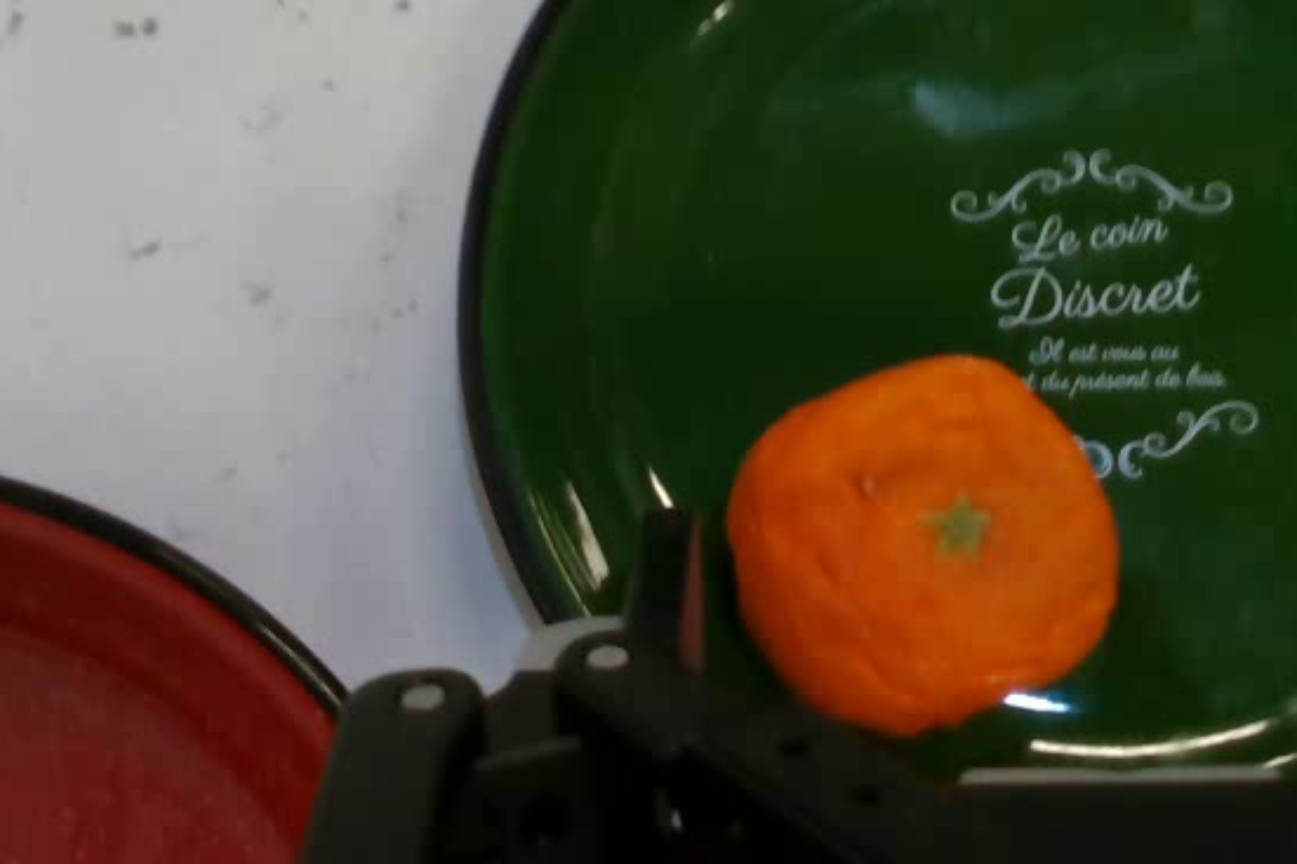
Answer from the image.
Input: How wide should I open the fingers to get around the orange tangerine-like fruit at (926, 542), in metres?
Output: 0.060 metres
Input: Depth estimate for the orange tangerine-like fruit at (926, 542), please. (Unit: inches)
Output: 8.4 inches
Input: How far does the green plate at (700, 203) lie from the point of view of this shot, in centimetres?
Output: 27.7 centimetres
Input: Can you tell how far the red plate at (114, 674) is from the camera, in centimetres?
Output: 24.2 centimetres
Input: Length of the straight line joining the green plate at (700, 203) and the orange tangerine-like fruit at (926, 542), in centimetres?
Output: 9.1 centimetres
